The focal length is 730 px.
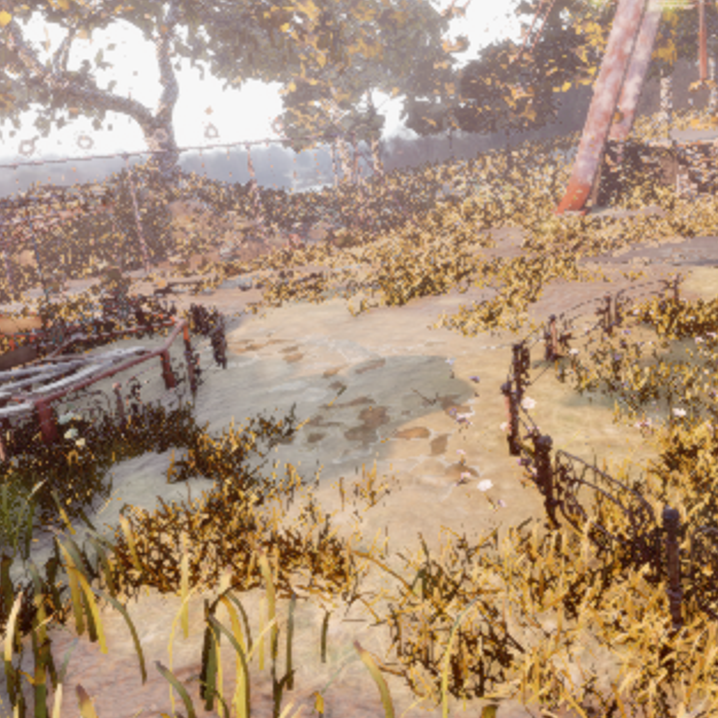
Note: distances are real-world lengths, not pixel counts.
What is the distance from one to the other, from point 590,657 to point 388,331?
1241 cm

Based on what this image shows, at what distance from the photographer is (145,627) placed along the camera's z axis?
7744 millimetres

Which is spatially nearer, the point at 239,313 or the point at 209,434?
the point at 209,434

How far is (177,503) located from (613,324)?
9.03 m

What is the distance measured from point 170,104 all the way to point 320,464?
152ft

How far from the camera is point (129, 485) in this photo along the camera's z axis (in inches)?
448

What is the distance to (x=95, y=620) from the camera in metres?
7.35

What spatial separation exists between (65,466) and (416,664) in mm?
7575

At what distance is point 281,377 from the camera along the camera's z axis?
51.5 feet

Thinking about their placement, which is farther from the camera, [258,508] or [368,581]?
[258,508]

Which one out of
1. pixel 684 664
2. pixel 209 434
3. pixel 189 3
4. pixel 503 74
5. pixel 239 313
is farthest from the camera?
pixel 503 74

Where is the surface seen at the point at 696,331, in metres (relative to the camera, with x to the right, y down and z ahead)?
(6.62, -0.56, 13.78)

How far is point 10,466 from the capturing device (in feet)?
37.4

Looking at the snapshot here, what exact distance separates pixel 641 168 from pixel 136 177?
33.3 metres

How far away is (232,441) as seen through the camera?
11358 millimetres

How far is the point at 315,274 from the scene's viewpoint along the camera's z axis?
99.2 ft

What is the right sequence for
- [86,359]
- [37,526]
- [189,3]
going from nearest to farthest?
1. [37,526]
2. [86,359]
3. [189,3]

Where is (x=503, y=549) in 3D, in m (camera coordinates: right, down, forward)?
(1.45, 1.84, 7.32)

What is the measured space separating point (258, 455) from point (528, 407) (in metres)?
4.18

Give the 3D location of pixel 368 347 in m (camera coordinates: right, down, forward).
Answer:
(0.28, -0.33, 16.96)

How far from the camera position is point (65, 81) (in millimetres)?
44739

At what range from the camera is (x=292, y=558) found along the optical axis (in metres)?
8.25

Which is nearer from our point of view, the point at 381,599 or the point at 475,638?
the point at 475,638
